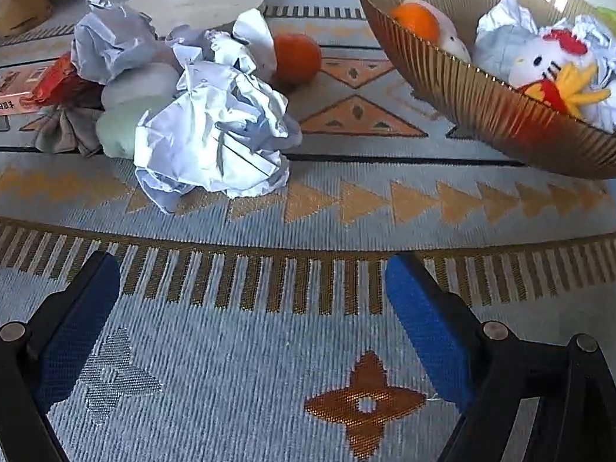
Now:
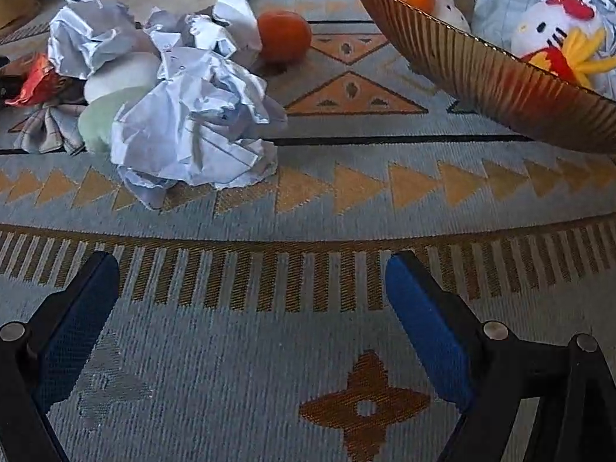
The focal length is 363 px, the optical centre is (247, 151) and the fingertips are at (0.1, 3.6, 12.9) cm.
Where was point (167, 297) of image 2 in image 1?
[179, 296]
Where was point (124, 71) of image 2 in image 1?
[142, 80]
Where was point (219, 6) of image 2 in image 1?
[239, 24]
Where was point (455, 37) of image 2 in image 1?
[458, 67]
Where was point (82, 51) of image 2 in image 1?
[104, 57]
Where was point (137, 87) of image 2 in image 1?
[155, 96]
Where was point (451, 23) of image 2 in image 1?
[454, 53]
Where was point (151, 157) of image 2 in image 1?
[173, 163]
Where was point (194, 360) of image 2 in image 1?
[204, 357]
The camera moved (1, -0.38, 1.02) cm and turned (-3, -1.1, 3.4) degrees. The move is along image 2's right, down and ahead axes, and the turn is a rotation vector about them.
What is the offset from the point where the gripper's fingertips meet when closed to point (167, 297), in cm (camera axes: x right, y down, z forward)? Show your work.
In image 1: (179, 296)
Lens distortion: too large to triangulate
Depth by eye ≈ 13.4 cm
Right of the camera ≈ -3.2 cm
Down from the camera ≈ 5.8 cm
From the fingertips = (right, down, depth) - fingertips = (-3.2, 5.8, 13.4) - (0.1, 3.6, 12.9) = (-3.3, 2.2, 0.5) cm
Between the fingers? no
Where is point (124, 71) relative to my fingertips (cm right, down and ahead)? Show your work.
In image 1: (142, 80)
Lens distortion: too large to triangulate
Depth by eye ≈ 18.9 cm
Right of the camera ≈ -6.8 cm
Down from the camera ≈ -4.4 cm
From the fingertips = (right, down, depth) - fingertips = (-6.8, -4.4, 18.9) - (0.1, 3.6, 12.9) = (-6.9, -8.0, 6.0) cm
Between the fingers? no
